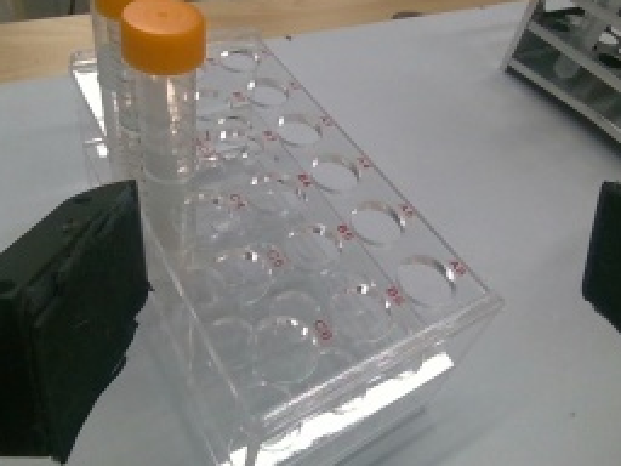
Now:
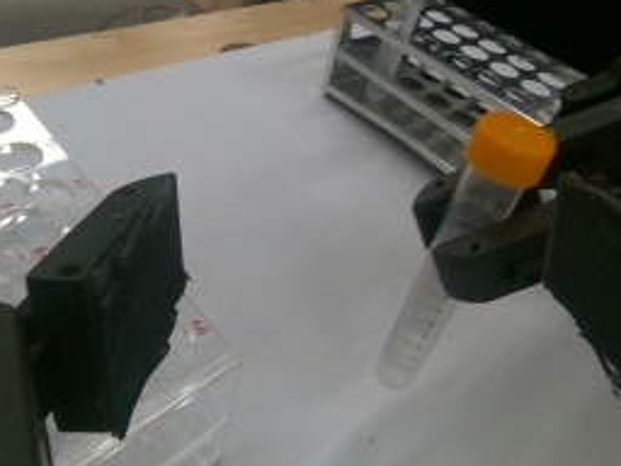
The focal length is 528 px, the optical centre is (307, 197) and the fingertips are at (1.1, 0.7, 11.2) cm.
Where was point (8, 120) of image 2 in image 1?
[250, 58]
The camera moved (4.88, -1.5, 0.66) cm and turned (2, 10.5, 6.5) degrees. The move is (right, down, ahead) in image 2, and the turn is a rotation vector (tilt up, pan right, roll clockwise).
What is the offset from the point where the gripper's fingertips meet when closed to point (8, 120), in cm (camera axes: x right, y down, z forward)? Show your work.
Match in image 1: (250, 58)
Lens distortion: small
With the camera's turn undone = (250, 58) rotated by (-2, -10.5, -6.5) degrees = (135, 86)
Disparity in x = 135 - 8 = 127 px
Pixels from centre = 135 - 307 = -172 px
Depth = (focal length · move right - pixels from centre · move ahead) / disparity = (528 · 4.88 - (-172) · 0.66) / 127 = (2576.64 - (-113.52)) / 127 = 2690.16 / 127 = 21.2 cm
Right of the camera = (x - centre x) · depth / focal length = (8 - 307) · 21.2 / 528 = -12.0 cm
Down from the camera = (y - centre y) · depth / focal length = (120 - 197) · 21.2 / 528 = -3.1 cm
From the fingertips = (right, down, depth) - fingertips = (-12.0, -3.1, 21.2) - (1.1, 0.7, 11.2) = (-13.1, -3.8, 10.0) cm
Between the fingers? no
